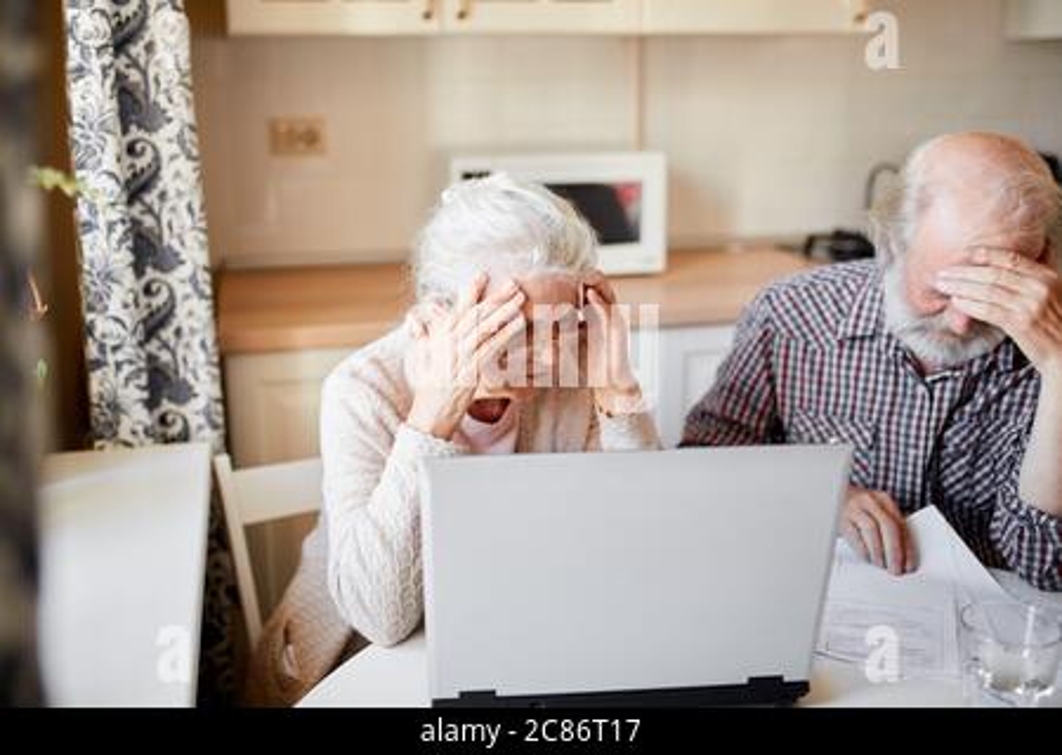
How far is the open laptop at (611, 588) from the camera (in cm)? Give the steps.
Opposite edges: (424, 578), (832, 564)
True size ≈ 32.7 cm
Size in the image = sqrt((832 - 424)^2 + (578 - 564)^2) = 408 px
Focal length ≈ 1070 px
Depth = focal length * true size / size in the image = 1070 * 32.7 / 408 = 85.8 cm
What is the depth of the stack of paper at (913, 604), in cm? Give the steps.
Opposite edges: (825, 598), (1011, 598)
True size ≈ 20.0 cm
Size in the image = 1011 - 825 = 186 px
Depth = focal length * true size / size in the image = 1070 * 20.0 / 186 = 115.1 cm
